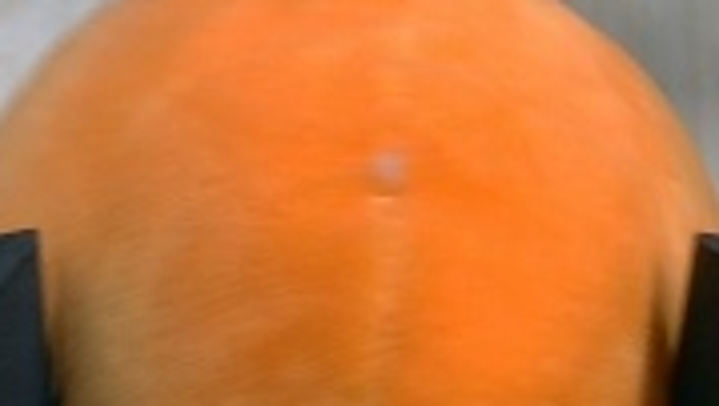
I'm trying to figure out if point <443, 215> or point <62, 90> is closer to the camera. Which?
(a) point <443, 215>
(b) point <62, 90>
(a)

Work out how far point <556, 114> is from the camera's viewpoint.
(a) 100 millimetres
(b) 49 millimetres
(a)

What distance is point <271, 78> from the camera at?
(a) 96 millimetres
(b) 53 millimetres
(a)

